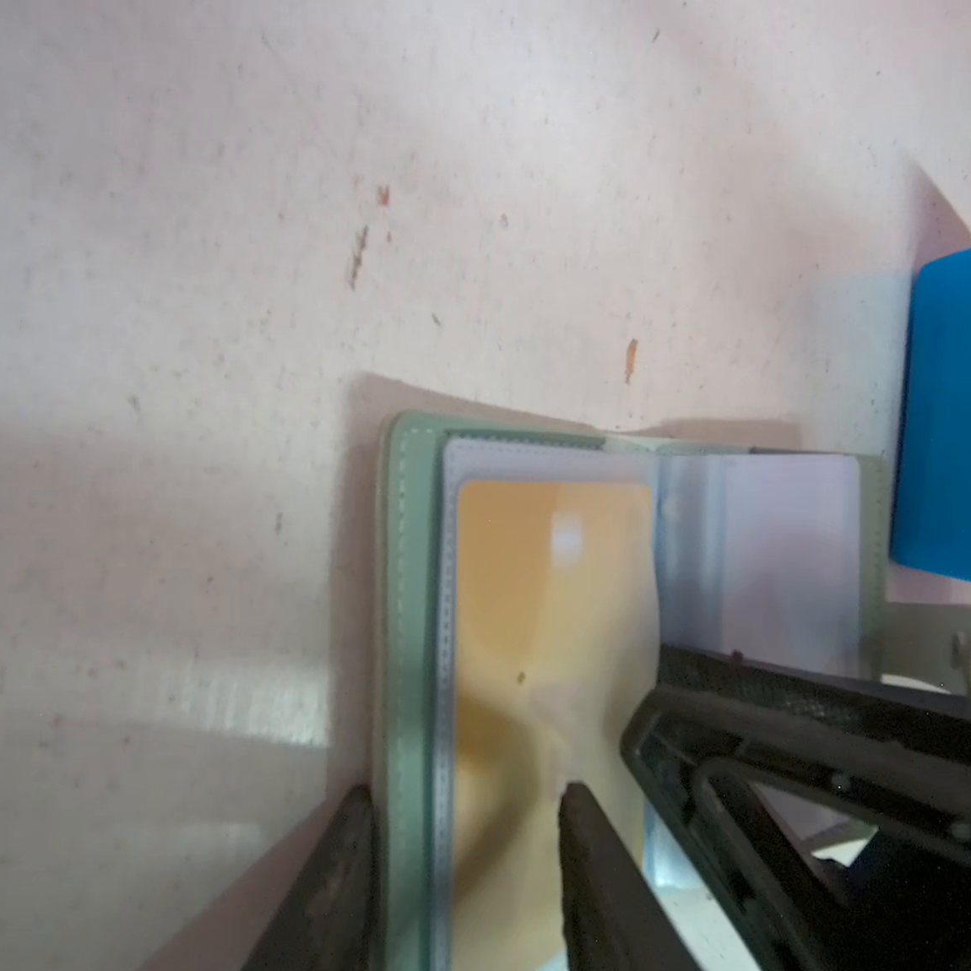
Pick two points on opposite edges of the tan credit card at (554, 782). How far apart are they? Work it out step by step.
Real span ≈ 8.5 cm
Edges: (552, 956), (559, 482)
Apparent span = sqrt((559 - 552)^2 + (956 - 482)^2) = 474 px
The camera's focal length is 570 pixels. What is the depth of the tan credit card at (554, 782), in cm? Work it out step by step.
Depth = focal length * real span / apparent span = 570 * 8.5 / 474 = 10.2 cm
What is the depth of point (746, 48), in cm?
15.1
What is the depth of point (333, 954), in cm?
6.7
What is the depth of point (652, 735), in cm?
10.7
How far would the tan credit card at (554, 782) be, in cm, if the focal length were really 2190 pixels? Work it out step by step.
Depth = focal length * real span / apparent span = 2190 * 8.5 / 474 = 39.3 cm
